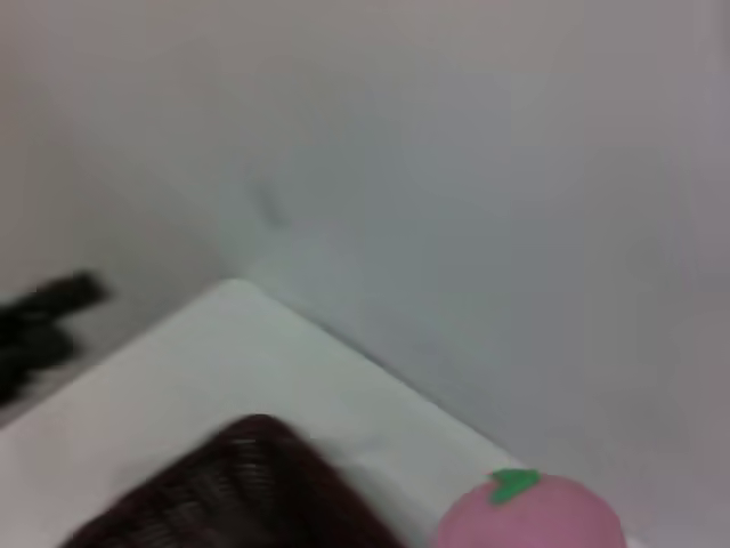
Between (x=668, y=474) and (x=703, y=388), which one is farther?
(x=668, y=474)

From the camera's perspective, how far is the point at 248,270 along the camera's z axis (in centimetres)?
69.3

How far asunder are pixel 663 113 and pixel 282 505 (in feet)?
1.080

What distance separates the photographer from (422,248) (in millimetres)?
390

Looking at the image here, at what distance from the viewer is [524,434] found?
44.4cm

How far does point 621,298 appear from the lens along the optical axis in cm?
28.6

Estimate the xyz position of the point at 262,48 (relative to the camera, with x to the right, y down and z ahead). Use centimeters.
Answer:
(-6.0, -12.4, 38.0)

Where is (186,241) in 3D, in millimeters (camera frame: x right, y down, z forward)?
(-215, -39, 800)

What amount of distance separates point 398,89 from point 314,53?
60 mm

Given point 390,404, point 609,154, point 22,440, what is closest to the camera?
point 609,154

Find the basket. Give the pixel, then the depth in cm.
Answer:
[245, 492], 44.3 cm

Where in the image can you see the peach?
(530, 517)

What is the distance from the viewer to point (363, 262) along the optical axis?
0.467 m

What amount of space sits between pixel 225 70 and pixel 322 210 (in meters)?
0.107

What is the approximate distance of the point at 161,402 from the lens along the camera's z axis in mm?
630

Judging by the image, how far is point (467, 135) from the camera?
29.2cm

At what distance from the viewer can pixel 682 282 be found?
25.3 centimetres

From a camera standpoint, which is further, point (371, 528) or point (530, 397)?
point (530, 397)

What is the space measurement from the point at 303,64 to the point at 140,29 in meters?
0.195
